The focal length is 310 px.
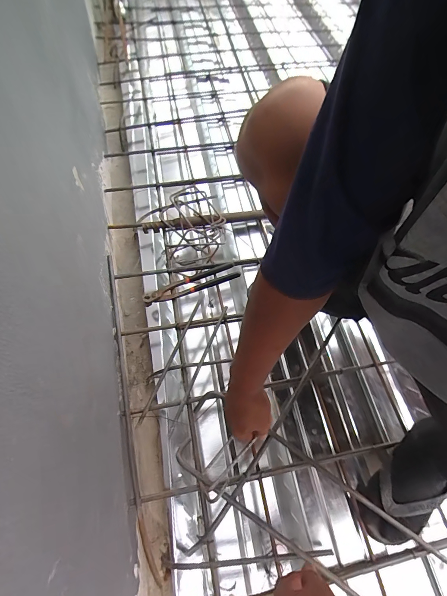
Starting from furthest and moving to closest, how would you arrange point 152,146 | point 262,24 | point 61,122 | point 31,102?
point 262,24, point 152,146, point 61,122, point 31,102

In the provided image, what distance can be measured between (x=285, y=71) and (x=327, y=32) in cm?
47.2

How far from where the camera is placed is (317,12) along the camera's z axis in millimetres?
1377

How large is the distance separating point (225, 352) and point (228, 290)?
0.179 metres

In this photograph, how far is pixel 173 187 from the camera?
34.38 inches

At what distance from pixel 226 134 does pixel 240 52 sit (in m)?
0.451

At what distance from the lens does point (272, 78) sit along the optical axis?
124.9 centimetres

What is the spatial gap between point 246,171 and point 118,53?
1.109 metres

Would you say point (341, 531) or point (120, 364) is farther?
point (341, 531)

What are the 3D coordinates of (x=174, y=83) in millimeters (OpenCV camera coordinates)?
(-176, -764, 1088)

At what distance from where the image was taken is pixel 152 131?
1.017 meters

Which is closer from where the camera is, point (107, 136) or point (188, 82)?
point (107, 136)

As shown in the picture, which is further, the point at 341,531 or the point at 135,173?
the point at 135,173

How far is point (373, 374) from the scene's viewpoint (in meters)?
0.686

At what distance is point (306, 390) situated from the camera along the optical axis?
61.2 cm

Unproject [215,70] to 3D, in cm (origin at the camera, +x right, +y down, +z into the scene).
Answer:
(-3.1, -82.8, 111.0)

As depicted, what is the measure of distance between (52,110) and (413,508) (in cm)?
123.3

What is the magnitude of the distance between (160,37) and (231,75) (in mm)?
363

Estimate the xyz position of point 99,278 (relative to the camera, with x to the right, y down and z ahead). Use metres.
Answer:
(-0.247, -0.038, 0.610)

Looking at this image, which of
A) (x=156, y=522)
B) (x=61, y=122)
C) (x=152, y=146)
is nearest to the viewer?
(x=156, y=522)

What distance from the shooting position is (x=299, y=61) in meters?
1.185

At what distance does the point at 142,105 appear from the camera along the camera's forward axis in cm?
107.3

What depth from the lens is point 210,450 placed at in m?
0.815
